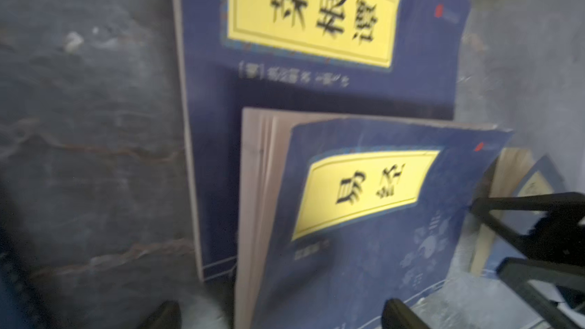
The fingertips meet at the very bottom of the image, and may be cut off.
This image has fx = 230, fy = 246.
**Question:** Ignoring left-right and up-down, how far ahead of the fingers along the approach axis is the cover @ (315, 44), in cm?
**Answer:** Approximately 4.6 centimetres.

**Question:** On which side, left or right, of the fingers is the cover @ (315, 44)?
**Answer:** Right.

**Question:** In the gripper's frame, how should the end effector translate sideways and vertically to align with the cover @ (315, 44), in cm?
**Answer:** Right by 1.7 centimetres, then up by 9.2 centimetres.

